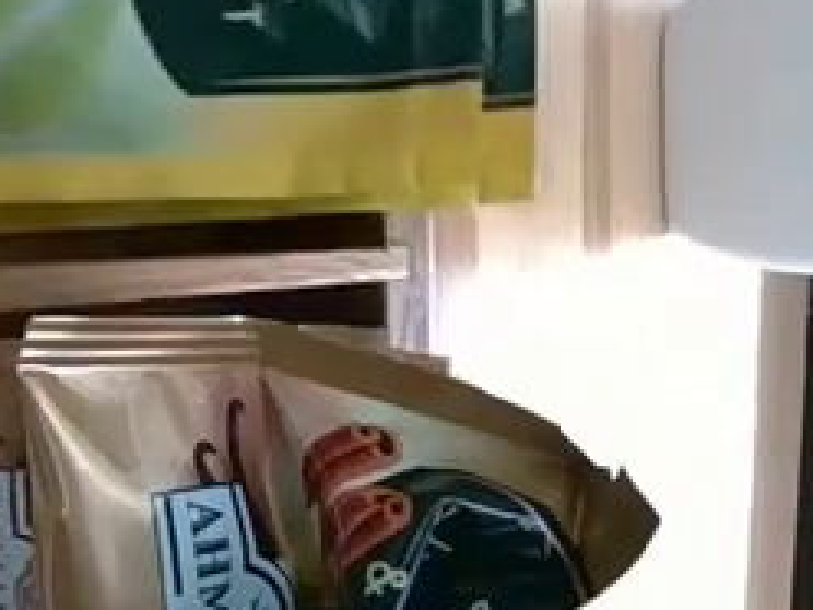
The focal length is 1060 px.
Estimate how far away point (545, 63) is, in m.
0.211
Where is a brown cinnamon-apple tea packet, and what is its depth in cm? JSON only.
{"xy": [280, 473], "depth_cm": 10.6}
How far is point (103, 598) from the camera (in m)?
0.102
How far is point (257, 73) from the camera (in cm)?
10.7
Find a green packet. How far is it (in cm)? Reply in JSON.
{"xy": [149, 40], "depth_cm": 10.6}
